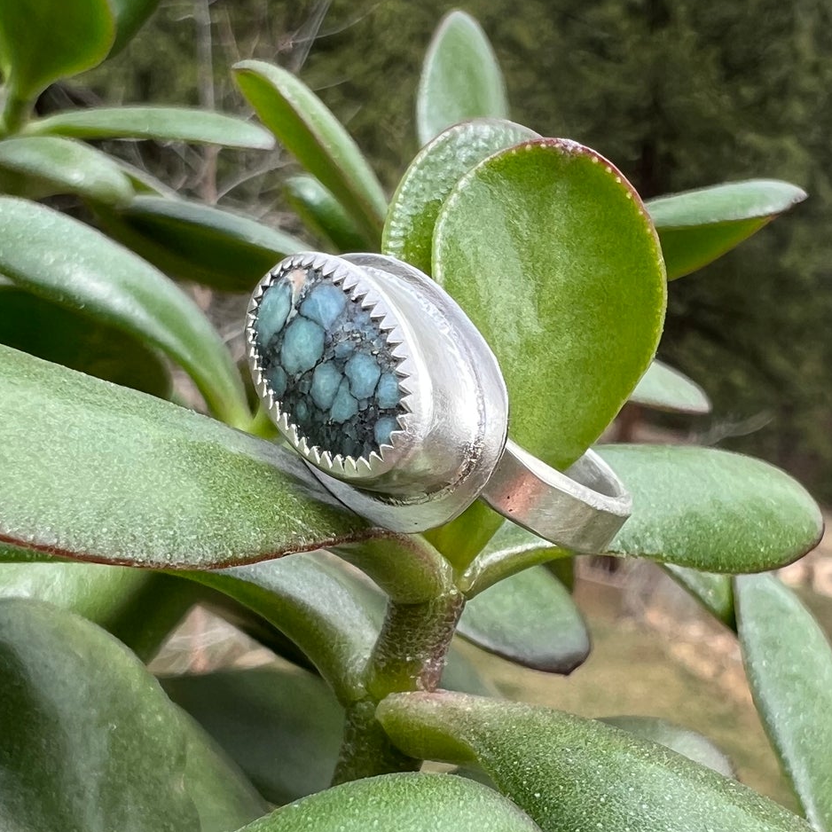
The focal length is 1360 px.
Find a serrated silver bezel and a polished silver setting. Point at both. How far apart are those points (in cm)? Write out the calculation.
Serrated silver bezel: pixel (389, 338), depth: about 7.5 cm
Polished silver setting: pixel (441, 419), depth: about 7.5 cm
Difference across the image: about 0.5 cm
Depth difference = 7.5 - 7.5 = 0.0 cm
Straight-line distance = sqrt(difference across the image^2 + depth difference^2) = sqrt(0.5^2 + 0.0^2) = 0.5 cm
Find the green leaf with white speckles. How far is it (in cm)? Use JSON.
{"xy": [807, 712], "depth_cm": 11.0}
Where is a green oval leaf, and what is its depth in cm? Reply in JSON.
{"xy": [555, 286], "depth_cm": 8.8}
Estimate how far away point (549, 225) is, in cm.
8.6
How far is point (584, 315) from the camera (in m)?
0.088
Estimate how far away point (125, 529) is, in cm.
6.8
